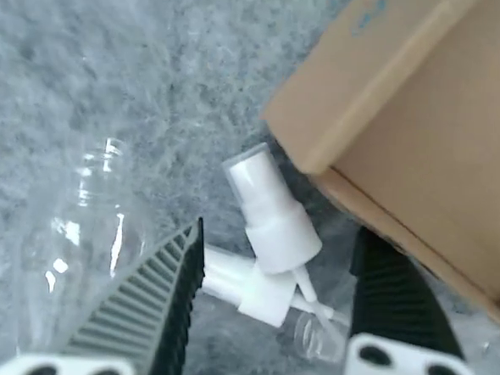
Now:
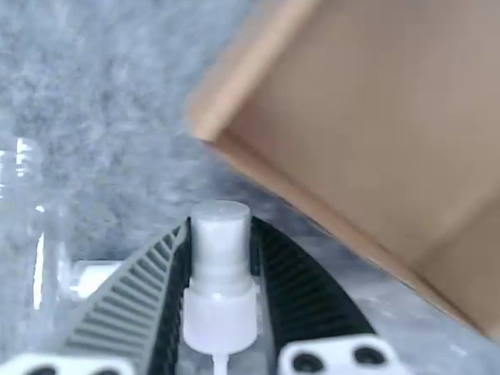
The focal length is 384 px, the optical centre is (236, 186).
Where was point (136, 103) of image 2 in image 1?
[206, 98]
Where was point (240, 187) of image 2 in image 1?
[312, 195]
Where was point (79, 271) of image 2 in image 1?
hidden
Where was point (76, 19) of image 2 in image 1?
[145, 2]
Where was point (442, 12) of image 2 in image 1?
out of view
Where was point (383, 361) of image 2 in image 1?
on the gripper
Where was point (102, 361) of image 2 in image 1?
on the gripper
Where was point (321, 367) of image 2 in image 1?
on the gripper
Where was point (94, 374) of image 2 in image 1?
on the gripper
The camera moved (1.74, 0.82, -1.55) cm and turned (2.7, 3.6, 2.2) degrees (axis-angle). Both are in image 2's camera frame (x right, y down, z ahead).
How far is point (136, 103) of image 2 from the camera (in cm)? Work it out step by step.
Same point in image 1: (206, 98)
Lens distortion: small
With the camera's turn undone = (206, 98) rotated by (-2.7, -3.6, -2.2) degrees = (179, 118)
Disparity in x = 179 - 136 = 43 px
Pixels from centre = 179 - 236 = -57 px
Depth = (focal length * move right - pixels from centre * move ahead) / disparity = (384 * 1.74 - (-57) * (-1.55)) / 43 = (668.16 - 88.35) / 43 = 579.81 / 43 = 13.5 cm
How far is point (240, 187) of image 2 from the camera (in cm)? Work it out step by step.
Same point in image 1: (312, 195)
Lens distortion: small
With the camera's turn undone = (312, 195) rotated by (-2.7, -3.6, -2.2) degrees = (288, 211)
Disparity in x = 288 - 240 = 48 px
Pixels from centre = 288 - 236 = 52 px
Depth = (focal length * move right - pixels from centre * move ahead) / disparity = (384 * 1.74 - 52 * (-1.55)) / 48 = (668.16 - (-80.6)) / 48 = 748.76 / 48 = 15.6 cm
